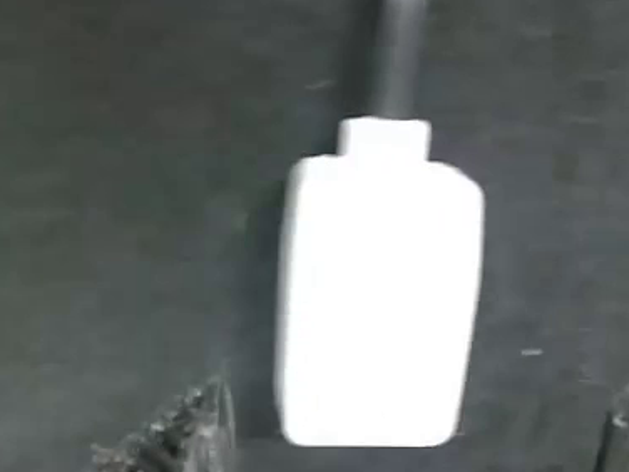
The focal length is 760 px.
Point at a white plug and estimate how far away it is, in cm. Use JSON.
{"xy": [378, 297], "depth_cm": 12.7}
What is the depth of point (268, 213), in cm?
13.5
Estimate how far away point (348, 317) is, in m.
0.127
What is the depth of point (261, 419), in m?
0.148
